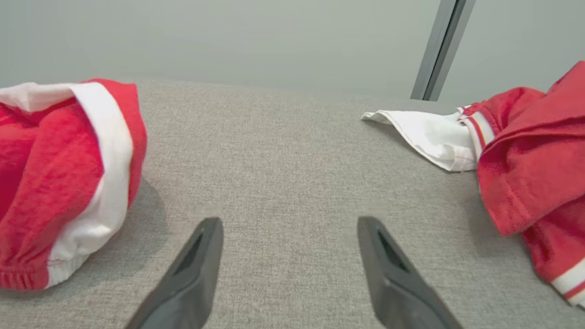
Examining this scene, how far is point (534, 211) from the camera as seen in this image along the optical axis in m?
0.178

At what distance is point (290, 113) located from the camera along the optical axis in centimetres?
34.8

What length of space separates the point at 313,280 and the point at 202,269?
111mm

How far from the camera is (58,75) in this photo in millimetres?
672

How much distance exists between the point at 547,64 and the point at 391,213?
68.2 cm

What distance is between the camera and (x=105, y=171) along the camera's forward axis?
0.486 ft

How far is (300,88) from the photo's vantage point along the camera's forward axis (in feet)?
2.287

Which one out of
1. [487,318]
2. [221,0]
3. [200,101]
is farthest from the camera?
[221,0]

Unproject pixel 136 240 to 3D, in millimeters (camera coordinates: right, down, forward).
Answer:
(-90, 44, 196)

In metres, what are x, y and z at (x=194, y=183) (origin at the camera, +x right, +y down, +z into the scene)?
(-0.068, 0.014, 0.240)

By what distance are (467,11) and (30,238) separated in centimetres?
72.1

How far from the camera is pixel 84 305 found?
0.162 m

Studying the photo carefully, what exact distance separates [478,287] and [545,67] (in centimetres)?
70.1

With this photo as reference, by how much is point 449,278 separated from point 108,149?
0.610ft

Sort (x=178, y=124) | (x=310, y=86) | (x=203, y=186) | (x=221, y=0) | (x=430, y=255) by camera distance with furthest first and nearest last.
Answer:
(x=310, y=86), (x=221, y=0), (x=178, y=124), (x=203, y=186), (x=430, y=255)

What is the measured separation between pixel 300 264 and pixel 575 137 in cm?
16.7

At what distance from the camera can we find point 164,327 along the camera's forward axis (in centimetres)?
6.7

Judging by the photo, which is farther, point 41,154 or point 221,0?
point 221,0

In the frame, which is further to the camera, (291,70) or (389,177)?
(291,70)

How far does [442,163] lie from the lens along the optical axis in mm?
280

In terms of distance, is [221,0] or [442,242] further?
[221,0]

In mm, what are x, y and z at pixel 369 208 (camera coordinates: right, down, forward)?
(52, 30, 230)

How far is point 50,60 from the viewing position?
0.660m
